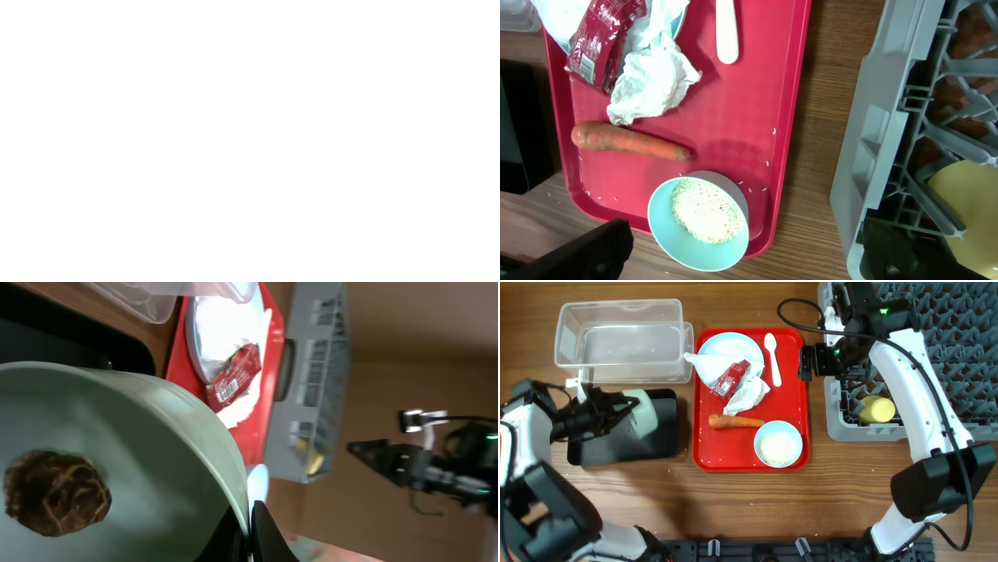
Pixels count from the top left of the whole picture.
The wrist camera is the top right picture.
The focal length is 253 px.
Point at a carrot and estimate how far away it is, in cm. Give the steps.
Position in the image: (628, 141)
Edges: (571, 133), (684, 147)
Size in pixels = sqrt((684 - 571)^2 + (147 - 133)^2) = 114 px
True size ≈ 13.5 cm
Distance = focal length * true size / size in pixels = 253 * 13.5 / 114 = 30.0 cm
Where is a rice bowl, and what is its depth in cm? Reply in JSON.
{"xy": [704, 218], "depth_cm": 30.9}
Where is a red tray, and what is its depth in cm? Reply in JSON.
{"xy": [757, 101], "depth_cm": 26.5}
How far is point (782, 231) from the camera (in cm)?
30.5
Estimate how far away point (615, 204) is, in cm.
35.6
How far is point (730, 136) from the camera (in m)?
0.28
